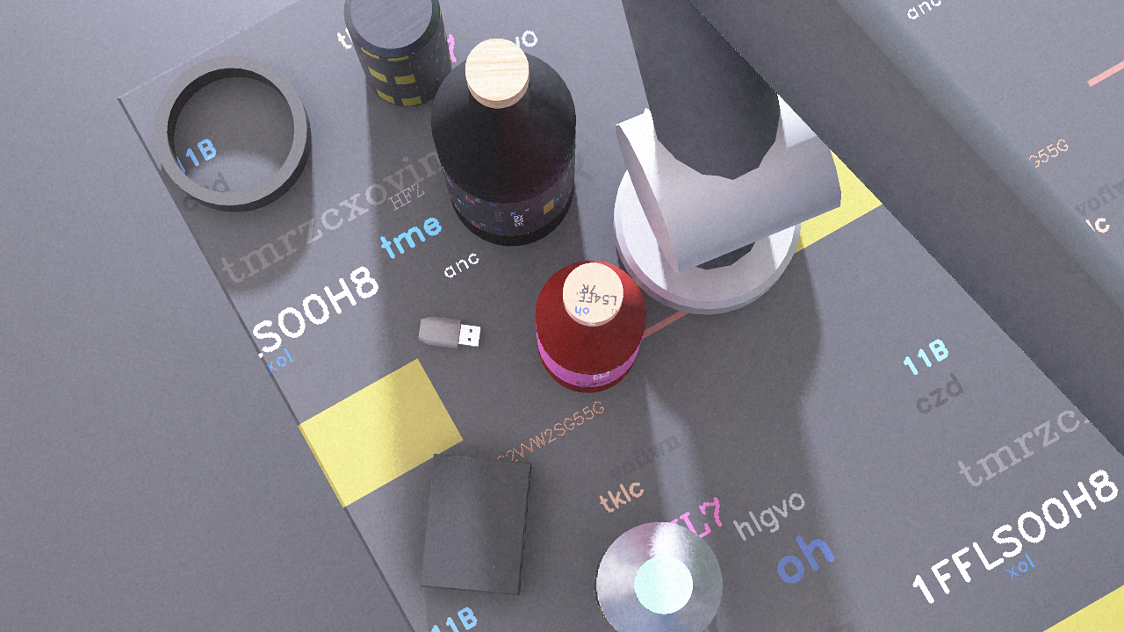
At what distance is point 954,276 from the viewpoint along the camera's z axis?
1.06 metres

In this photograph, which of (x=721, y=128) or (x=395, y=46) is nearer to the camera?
(x=721, y=128)

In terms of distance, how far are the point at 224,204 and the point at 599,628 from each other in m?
0.34

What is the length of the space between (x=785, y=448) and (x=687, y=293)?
0.11 meters

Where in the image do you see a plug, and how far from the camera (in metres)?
(448, 333), 1.329 metres

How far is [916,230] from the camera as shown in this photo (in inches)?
41.26

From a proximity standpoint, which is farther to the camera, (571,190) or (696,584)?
(571,190)

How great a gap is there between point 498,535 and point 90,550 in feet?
2.95

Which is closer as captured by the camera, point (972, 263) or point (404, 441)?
point (972, 263)

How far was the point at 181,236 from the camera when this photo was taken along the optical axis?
6.963ft

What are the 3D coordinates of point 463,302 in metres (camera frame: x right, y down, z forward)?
(-0.059, -0.008, 1.340)

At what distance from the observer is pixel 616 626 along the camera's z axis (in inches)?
47.32

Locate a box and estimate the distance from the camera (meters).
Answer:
[476, 524], 1.291 meters

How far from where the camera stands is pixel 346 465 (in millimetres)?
1328

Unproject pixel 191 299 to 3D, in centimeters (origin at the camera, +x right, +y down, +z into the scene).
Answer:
(-35.2, -1.5, 211.5)

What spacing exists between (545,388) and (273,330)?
0.549 ft

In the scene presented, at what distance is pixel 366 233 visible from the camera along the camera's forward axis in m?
1.34

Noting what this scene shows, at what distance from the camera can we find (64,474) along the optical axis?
2095 millimetres

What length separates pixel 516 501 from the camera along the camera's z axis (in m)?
1.29
